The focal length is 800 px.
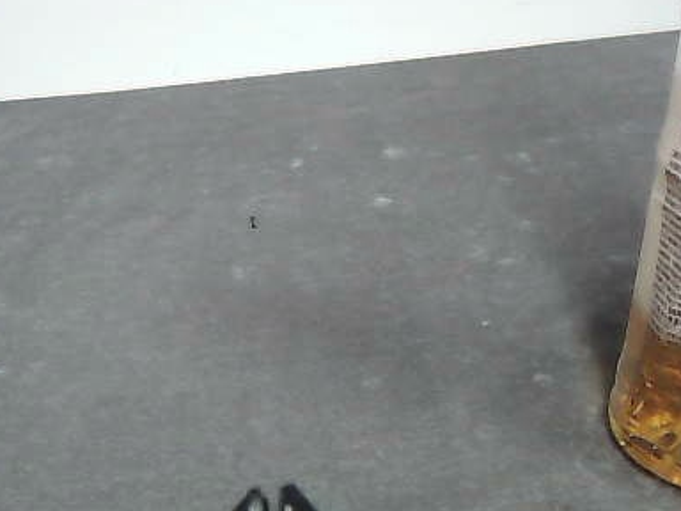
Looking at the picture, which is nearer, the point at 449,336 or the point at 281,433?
the point at 281,433

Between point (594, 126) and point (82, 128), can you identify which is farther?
point (82, 128)

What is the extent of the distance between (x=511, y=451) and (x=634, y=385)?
4.8 centimetres

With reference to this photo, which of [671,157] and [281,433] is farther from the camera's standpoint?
[281,433]

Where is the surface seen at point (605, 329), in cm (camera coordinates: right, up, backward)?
(11.2, -3.2, -35.1)

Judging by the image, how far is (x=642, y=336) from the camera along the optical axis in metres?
0.264

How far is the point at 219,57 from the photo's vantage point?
2.234 ft

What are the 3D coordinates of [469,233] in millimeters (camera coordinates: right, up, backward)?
(67, 11, -432)

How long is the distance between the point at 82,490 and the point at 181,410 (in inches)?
2.05

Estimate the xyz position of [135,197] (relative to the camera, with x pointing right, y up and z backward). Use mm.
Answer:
(-128, 36, -499)

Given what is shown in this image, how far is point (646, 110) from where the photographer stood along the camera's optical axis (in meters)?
0.561

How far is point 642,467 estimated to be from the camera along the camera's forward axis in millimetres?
281

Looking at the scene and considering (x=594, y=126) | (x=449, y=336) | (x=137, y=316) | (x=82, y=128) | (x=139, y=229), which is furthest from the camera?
(x=82, y=128)

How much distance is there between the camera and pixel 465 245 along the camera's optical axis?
1.380 feet

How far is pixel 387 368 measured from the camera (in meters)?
0.336

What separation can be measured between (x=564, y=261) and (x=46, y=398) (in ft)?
0.817

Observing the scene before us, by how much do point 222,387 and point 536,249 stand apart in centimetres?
17.8

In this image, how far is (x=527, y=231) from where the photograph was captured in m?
0.430

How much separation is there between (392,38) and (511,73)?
105 millimetres

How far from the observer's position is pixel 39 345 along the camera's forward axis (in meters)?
0.364

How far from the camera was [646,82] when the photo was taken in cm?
60.9

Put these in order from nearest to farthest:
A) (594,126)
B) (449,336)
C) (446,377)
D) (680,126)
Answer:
(680,126) < (446,377) < (449,336) < (594,126)

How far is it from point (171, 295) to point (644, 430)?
225 mm
